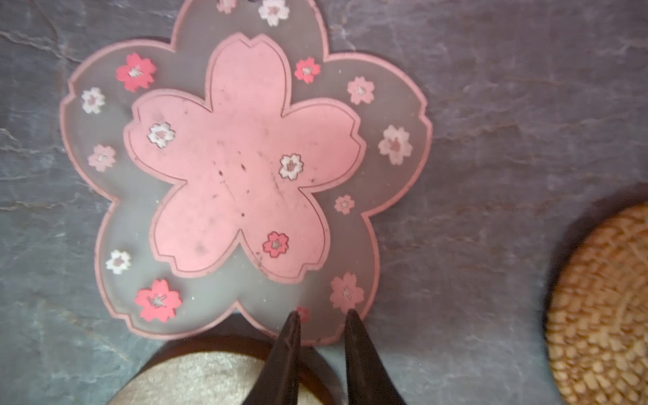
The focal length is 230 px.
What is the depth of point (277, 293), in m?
0.099
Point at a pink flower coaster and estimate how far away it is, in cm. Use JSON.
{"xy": [262, 148], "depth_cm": 9.8}
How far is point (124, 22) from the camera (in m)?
0.099
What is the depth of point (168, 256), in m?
0.098
